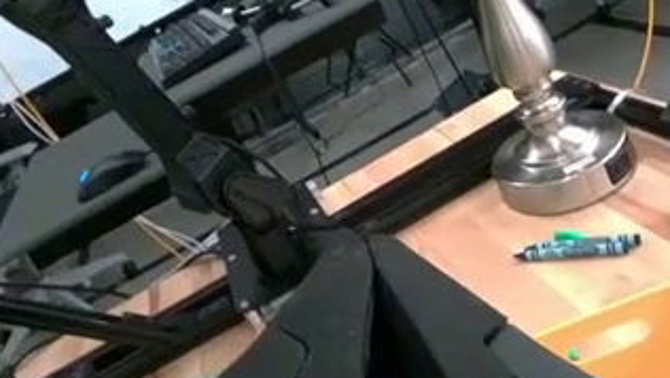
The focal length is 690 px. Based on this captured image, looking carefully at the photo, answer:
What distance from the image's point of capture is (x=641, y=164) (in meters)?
0.624

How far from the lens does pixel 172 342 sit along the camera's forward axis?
0.689 m

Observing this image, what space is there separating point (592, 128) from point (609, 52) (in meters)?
2.451

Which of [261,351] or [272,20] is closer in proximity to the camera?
[261,351]

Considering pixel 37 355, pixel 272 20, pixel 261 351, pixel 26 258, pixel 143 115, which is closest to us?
pixel 261 351

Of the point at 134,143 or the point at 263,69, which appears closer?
the point at 263,69

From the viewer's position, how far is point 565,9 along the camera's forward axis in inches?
131.67

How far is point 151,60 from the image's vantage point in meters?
1.337

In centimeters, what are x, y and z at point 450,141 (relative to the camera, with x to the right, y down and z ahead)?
(13.6, -5.7, 81.6)

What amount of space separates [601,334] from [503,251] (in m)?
0.219

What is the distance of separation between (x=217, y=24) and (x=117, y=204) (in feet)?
1.331

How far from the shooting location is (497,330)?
0.074 meters

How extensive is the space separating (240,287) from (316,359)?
655 mm

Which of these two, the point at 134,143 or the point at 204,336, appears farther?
the point at 134,143

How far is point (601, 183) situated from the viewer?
1.968 feet

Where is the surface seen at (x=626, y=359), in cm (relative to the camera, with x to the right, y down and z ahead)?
(16.0, 9.3, 38.9)

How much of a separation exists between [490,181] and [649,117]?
6.35 inches

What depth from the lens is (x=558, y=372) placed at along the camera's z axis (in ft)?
0.214

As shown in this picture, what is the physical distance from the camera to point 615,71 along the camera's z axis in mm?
2679

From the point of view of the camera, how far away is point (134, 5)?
3.119 metres

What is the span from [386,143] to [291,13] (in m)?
1.918

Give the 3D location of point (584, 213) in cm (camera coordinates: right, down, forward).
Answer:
(21.4, 2.0, 60.1)

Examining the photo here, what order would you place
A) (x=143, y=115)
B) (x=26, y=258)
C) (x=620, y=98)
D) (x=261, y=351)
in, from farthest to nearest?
(x=26, y=258)
(x=620, y=98)
(x=143, y=115)
(x=261, y=351)
